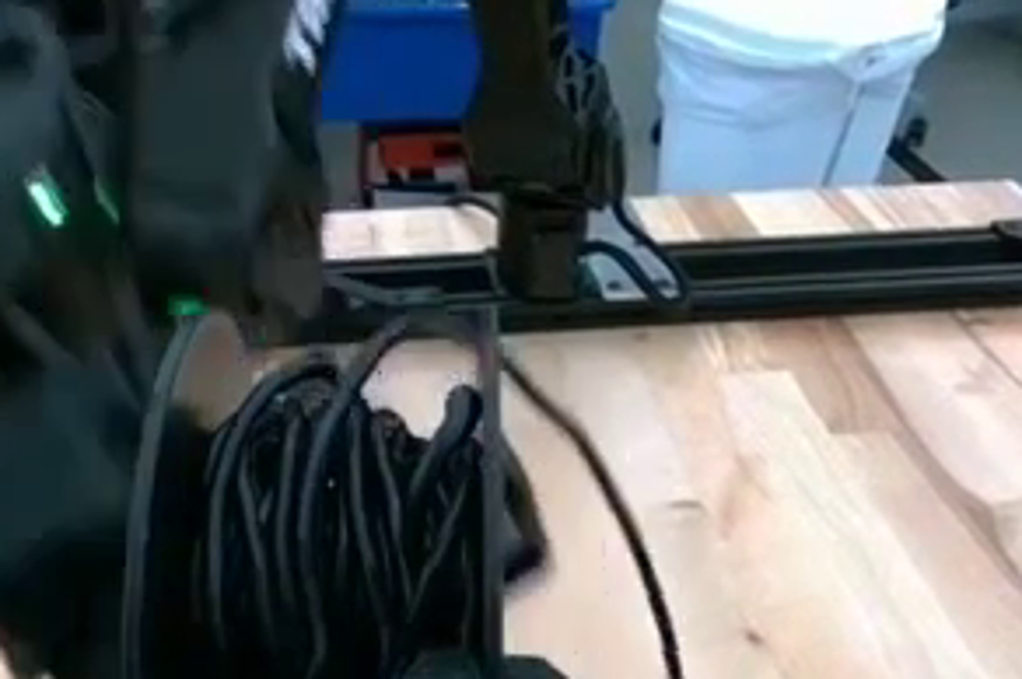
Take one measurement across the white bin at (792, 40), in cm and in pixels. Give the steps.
True size ≈ 38.3 cm
Edges: (659, 75), (911, 75)
Size in the image = 911 − 659 = 252 px
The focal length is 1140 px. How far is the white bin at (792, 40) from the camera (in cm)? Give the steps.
Distance from the camera = focal length × true size / size in the image = 1140 × 38.3 / 252 = 173.3 cm
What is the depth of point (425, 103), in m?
2.06
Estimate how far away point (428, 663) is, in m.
0.10
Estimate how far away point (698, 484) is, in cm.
59.1
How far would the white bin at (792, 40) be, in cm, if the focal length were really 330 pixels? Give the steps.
Distance from the camera = focal length × true size / size in the image = 330 × 38.3 / 252 = 50.2 cm
